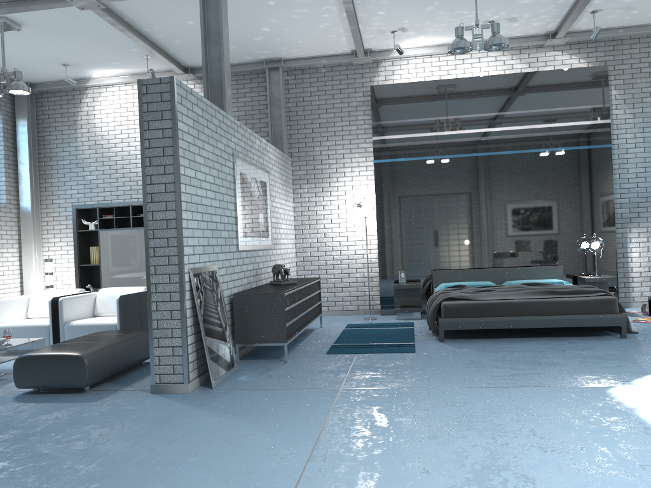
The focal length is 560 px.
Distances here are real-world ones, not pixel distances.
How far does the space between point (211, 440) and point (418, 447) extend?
1.20m

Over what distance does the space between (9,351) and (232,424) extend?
2870mm

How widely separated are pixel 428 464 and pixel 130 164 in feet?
25.8

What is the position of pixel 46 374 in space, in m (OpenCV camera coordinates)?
(-2.26, 1.06, 4.57)

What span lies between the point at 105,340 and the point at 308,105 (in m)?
5.15

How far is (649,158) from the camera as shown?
813cm

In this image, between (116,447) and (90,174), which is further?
(90,174)

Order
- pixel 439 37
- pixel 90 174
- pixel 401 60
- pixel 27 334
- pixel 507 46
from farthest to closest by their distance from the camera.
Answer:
pixel 90 174
pixel 401 60
pixel 439 37
pixel 27 334
pixel 507 46

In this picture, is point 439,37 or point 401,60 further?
point 401,60

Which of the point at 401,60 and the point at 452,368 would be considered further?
the point at 401,60

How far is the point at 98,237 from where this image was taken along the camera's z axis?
874 centimetres

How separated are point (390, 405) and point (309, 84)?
620 centimetres

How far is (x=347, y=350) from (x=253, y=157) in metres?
2.53

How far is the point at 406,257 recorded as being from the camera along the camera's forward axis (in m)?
8.49

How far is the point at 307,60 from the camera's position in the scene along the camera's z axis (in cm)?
863

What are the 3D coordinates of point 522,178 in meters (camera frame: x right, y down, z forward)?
(2.88, -0.96, 8.24)

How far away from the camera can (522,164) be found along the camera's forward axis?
27.0ft

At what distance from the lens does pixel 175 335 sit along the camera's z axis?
4.45 m

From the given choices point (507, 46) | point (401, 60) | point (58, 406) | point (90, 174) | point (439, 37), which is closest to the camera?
point (58, 406)

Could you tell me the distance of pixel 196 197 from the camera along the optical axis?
4794 mm

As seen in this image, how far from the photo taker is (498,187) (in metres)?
8.29

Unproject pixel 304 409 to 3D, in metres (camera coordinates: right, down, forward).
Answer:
(-0.15, 1.13, 3.85)

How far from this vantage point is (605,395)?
3.85 meters
